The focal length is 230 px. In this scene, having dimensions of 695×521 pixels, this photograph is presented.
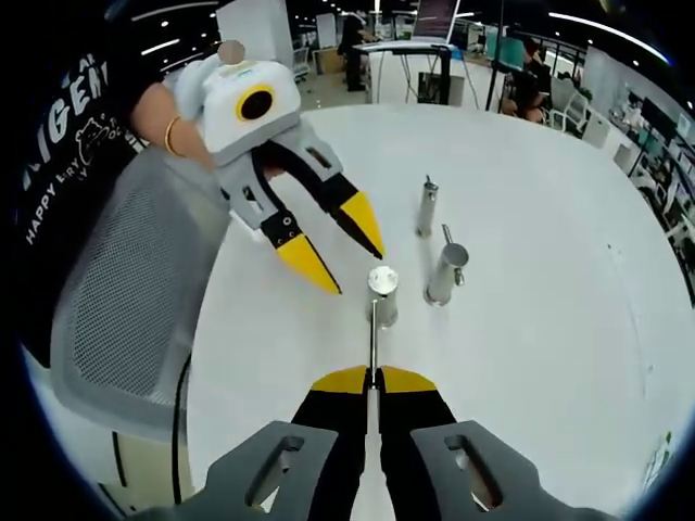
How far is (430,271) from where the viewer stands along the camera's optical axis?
8.43 inches

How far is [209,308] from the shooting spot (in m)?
0.207

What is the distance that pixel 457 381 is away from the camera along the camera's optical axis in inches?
6.19

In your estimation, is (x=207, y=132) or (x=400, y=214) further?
(x=400, y=214)

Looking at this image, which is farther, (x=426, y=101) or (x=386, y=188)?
(x=426, y=101)

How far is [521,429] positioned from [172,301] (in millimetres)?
410

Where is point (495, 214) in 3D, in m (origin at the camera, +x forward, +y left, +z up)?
(0.250, -0.168, 0.064)

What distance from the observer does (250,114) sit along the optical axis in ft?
0.358

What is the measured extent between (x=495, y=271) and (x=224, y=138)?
0.855ft

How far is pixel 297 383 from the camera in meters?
0.166

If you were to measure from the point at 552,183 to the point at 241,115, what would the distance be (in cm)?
45.6

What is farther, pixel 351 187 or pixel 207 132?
pixel 351 187

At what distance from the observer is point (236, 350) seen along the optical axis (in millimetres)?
183

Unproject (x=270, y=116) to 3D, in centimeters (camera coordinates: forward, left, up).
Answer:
(12.4, 6.2, 10.1)

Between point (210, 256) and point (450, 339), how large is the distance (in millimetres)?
343

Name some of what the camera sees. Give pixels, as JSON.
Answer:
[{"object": "cotter pin", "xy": [373, 337]}]

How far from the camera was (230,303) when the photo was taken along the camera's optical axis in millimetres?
210

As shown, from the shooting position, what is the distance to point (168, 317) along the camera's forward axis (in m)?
0.214
